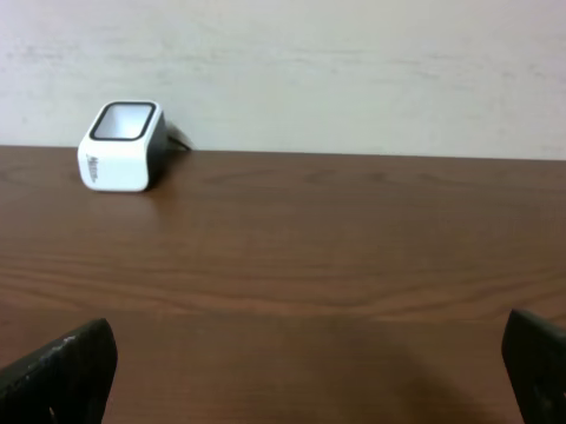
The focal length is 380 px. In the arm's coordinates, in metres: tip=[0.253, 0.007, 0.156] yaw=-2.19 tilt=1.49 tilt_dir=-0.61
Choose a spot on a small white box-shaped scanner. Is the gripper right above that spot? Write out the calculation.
Small white box-shaped scanner: at (124, 143)
Where the gripper would land: below the picture
Gap right in the picture ≈ -0.221 m
Gap up in the picture ≈ 0.381 m
Picture right, in the arm's axes = (cos(yaw), sin(yaw)) = (cos(-2.19), sin(-2.19)) = (-0.580, -0.814)
Picture up, in the arm's axes = (-sin(yaw), cos(yaw)) = (0.814, -0.580)
Move = gap right × picture right + gap up × picture up = -0.221 × (-0.580, -0.814) + 0.381 × (0.814, -0.580) = (0.438, -0.041) m
Target = tip + move = (0.253, 0.007) + (0.438, -0.041) = (0.691, -0.034) m
Distance to move = √(0.438² + (-0.041)²) = 0.440 m
Lined up (within 0.02 m)? 0.440 ≥ 0.02, so no
